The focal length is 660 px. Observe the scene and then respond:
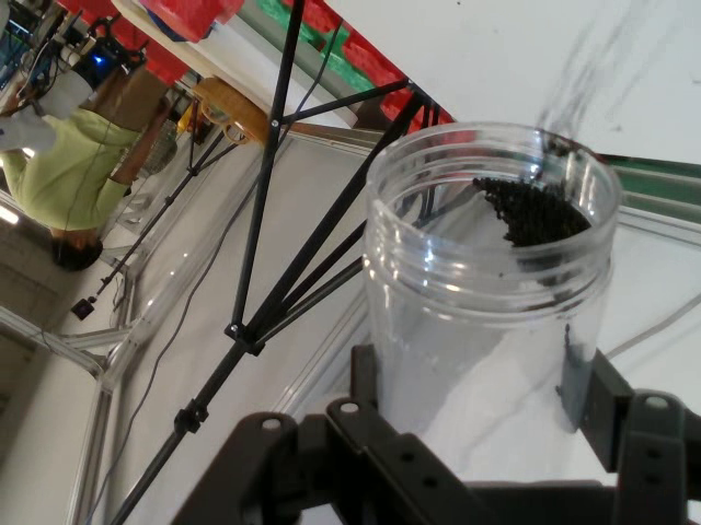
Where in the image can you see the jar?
(487, 284)

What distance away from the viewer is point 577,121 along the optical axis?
0.571 m

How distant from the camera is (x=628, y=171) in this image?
76.3 cm

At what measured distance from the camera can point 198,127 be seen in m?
3.792

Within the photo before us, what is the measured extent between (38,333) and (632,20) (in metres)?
2.732

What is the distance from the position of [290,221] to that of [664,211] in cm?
155.2

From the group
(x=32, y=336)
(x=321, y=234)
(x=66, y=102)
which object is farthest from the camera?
(x=32, y=336)

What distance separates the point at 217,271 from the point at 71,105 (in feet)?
3.226

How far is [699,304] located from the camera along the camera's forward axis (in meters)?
0.670

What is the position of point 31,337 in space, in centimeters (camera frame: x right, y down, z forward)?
(-127.7, 29.7, 267.8)

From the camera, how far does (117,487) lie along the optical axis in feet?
6.297

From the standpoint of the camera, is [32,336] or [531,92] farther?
[32,336]

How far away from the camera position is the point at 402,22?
629mm

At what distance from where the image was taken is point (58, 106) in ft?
5.464

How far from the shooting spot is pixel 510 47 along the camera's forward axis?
0.523 meters

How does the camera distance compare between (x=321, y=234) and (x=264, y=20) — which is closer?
(x=321, y=234)

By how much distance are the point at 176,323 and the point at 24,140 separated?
114.0 centimetres

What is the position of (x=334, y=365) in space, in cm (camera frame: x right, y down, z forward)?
(-2.7, 17.8, 114.4)
